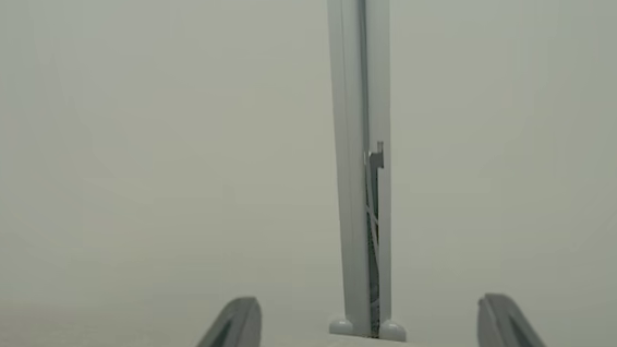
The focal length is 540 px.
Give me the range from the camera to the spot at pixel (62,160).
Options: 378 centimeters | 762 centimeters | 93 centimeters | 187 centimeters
93 centimeters
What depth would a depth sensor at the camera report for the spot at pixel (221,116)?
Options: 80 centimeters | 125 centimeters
80 centimeters
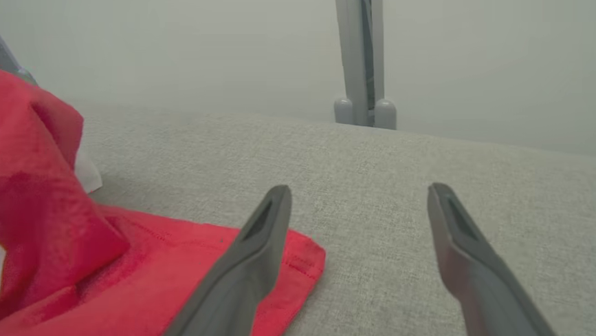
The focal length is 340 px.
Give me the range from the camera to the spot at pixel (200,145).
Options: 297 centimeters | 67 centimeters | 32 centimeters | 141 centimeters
32 centimeters
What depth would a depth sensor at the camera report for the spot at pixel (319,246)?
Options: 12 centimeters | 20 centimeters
20 centimeters
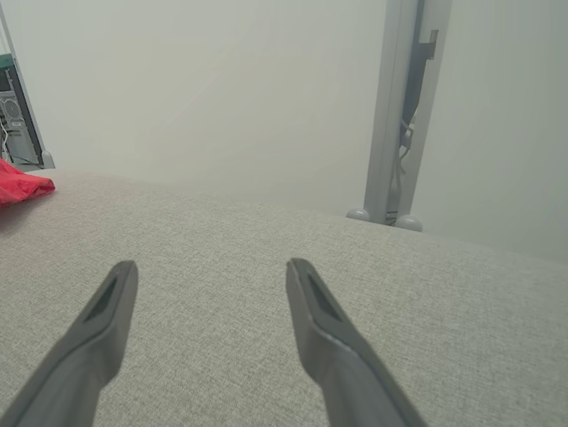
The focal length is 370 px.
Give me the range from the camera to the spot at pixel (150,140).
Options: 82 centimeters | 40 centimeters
82 centimeters
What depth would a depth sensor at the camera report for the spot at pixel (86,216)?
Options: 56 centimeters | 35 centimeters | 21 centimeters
35 centimeters
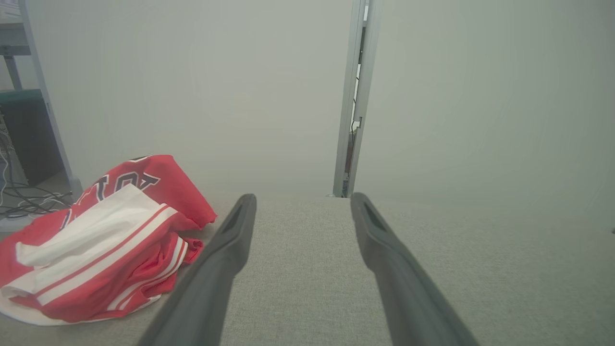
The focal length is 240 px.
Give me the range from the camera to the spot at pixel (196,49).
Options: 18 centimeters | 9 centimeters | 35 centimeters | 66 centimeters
66 centimeters
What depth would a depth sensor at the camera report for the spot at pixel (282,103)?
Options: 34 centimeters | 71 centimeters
71 centimeters
